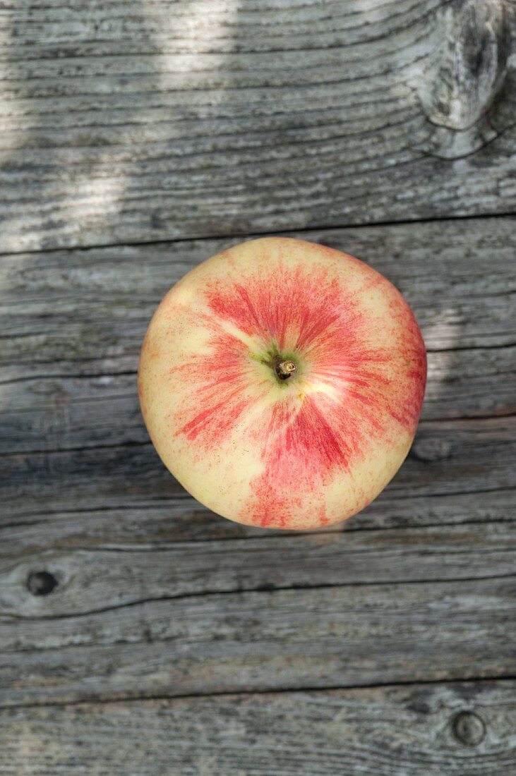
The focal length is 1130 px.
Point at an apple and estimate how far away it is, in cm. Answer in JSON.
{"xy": [282, 382], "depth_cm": 29.1}
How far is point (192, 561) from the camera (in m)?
0.355
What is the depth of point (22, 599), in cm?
35.8
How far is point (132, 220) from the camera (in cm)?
35.6
